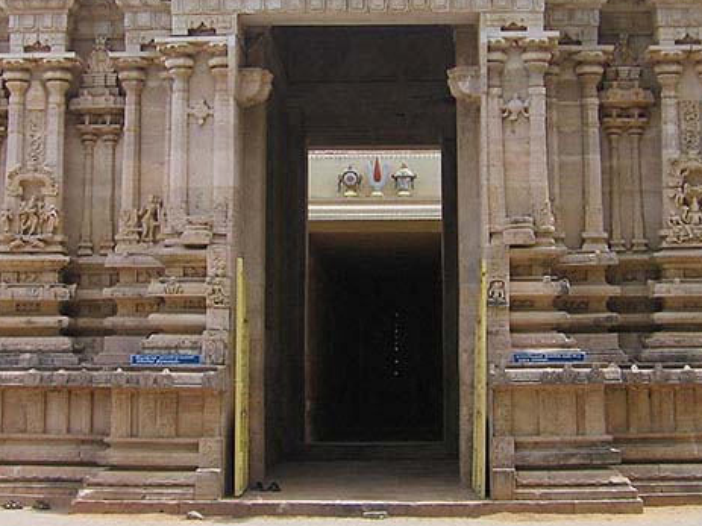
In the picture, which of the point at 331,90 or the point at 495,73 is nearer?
the point at 495,73

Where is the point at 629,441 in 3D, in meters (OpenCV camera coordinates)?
(2.89, 1.85, 13.95)

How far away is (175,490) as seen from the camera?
13.2 m

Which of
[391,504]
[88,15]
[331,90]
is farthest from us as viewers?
[331,90]

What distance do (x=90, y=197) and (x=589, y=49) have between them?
5.81m

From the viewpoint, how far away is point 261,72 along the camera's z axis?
14.3 metres

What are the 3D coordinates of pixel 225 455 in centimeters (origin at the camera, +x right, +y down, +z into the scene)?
(-126, 193, 1365)

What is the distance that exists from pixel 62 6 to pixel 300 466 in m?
6.18

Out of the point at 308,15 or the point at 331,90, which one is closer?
the point at 308,15

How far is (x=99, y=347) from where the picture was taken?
15.0 metres

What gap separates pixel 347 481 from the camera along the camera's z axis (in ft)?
49.1

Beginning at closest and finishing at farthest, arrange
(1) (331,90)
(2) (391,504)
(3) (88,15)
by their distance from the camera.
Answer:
(2) (391,504)
(3) (88,15)
(1) (331,90)

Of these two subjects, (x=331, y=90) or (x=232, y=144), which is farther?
(x=331, y=90)

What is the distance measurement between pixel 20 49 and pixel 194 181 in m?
2.83

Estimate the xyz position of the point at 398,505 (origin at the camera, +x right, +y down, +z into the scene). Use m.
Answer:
(0.45, 2.30, 12.91)

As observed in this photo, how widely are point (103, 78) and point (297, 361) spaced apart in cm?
556

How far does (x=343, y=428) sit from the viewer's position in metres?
27.1

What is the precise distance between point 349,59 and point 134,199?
489 cm

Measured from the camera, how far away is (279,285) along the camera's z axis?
17936 millimetres

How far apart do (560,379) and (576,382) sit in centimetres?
17

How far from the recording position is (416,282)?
104 feet

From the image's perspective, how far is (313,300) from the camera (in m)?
24.9

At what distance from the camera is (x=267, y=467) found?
16.2 m
